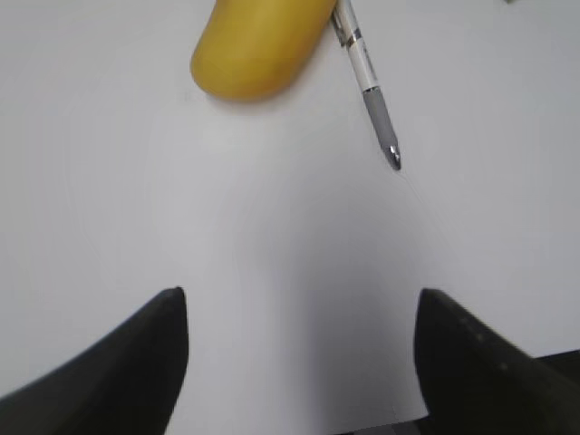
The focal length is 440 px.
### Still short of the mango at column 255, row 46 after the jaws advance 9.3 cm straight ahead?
Yes.

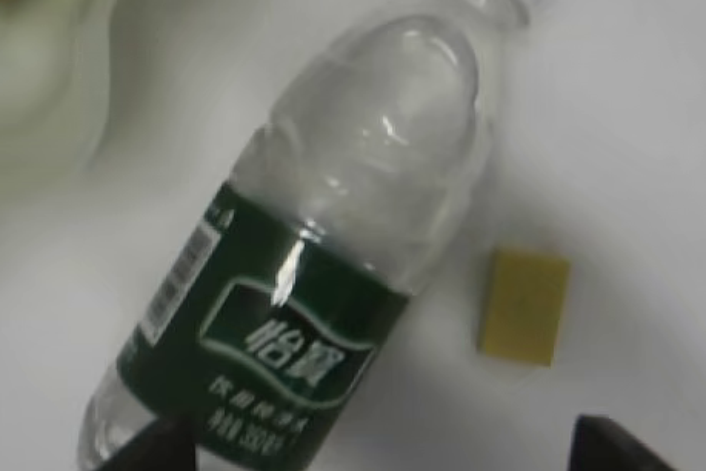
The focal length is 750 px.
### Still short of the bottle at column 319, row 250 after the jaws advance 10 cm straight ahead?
No.

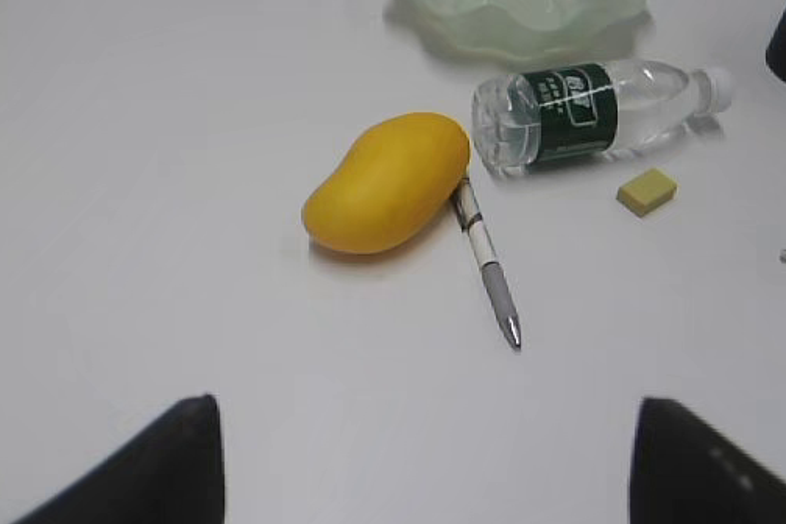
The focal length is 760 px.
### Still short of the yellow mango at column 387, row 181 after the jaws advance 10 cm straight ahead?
Yes.

